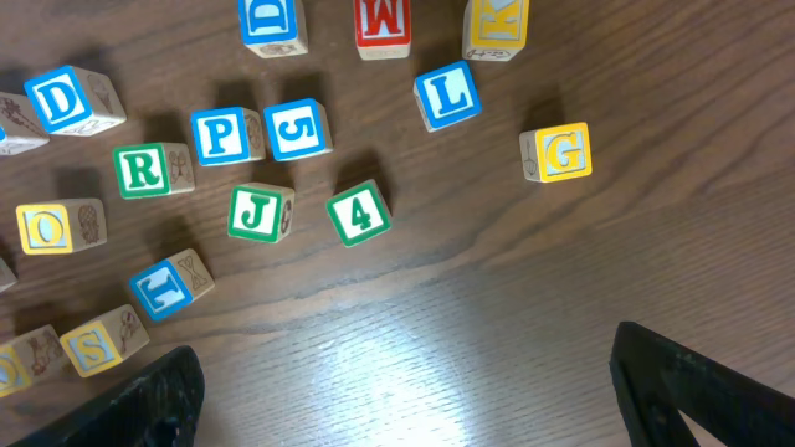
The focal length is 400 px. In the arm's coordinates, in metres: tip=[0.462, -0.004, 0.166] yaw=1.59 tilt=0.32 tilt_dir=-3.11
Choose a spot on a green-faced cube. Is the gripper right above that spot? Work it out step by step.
Green-faced cube: pixel (357, 206)
Where the gripper would land: (395, 246)
Gap right in the picture ≈ -0.021 m
Gap up in the picture ≈ 0.028 m
Picture right, in the arm's axes = (cos(yaw), sin(yaw)) = (cos(1.59), sin(1.59)) = (-0.019, 1.000)
Picture up, in the arm's axes = (-sin(yaw), cos(yaw)) = (-1.000, -0.019)
Move = gap right × picture right + gap up × picture up = -0.021 × (-0.019, 1.000) + 0.028 × (-1.000, -0.019) = (-0.028, -0.022) m
New position = tip + move = (0.462, -0.004) + (-0.028, -0.022) = (0.434, -0.026) m
Distance to move = √((-0.028)² + (-0.022)²) = 0.036 m
Lined up (within 0.02 m)? 0.036 ≥ 0.02, so no
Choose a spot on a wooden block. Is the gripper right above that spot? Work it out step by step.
Wooden block: pixel (62, 224)
Where the gripper would land: (395, 246)
Gap right in the picture ≈ -0.197 m
Gap up in the picture ≈ 0.017 m
Picture right, in the arm's axes = (cos(yaw), sin(yaw)) = (cos(1.59), sin(1.59)) = (-0.019, 1.000)
Picture up, in the arm's axes = (-sin(yaw), cos(yaw)) = (-1.000, -0.019)
Move = gap right × picture right + gap up × picture up = -0.197 × (-0.019, 1.000) + 0.017 × (-1.000, -0.019) = (-0.013, -0.197) m
New position = tip + move = (0.462, -0.004) + (-0.013, -0.197) = (0.449, -0.201) m
Distance to move = √((-0.013)² + (-0.197)²) = 0.197 m
Lined up (within 0.02 m)? 0.197 ≥ 0.02, so no
